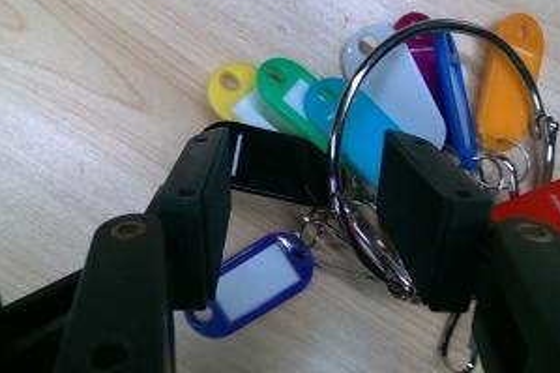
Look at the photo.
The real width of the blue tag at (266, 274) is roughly 2.0 centimetres.
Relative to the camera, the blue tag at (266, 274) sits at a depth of 13.4 centimetres.
